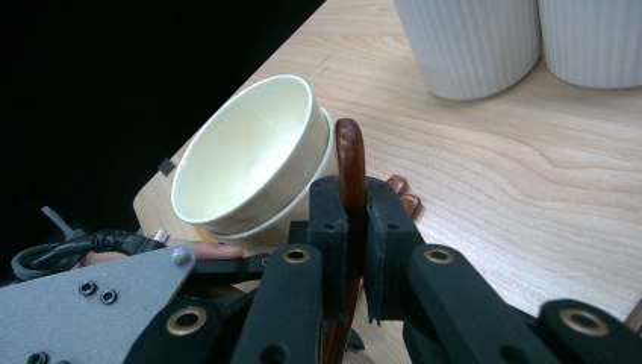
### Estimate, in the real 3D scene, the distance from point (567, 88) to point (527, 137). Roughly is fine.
4 cm

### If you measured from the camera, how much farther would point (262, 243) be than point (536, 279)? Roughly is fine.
5 cm

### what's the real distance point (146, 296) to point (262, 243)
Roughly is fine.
9 cm

